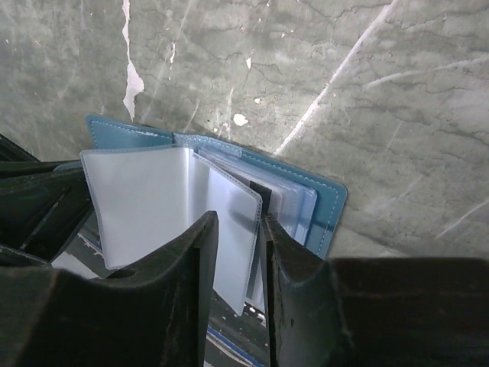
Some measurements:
the card holder seen at (150,193) forward separation from the gripper tips along the tool axis (inches)	1.0
